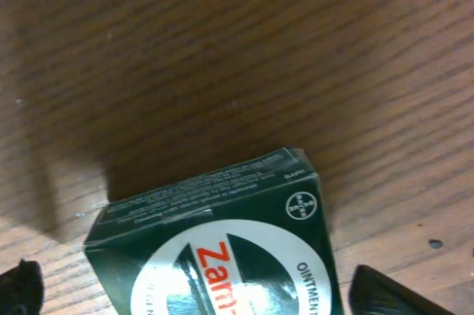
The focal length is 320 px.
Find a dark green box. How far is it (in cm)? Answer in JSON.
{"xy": [208, 249], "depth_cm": 8.0}
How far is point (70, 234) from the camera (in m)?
0.11
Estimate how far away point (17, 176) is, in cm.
10.0
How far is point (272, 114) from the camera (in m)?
0.09
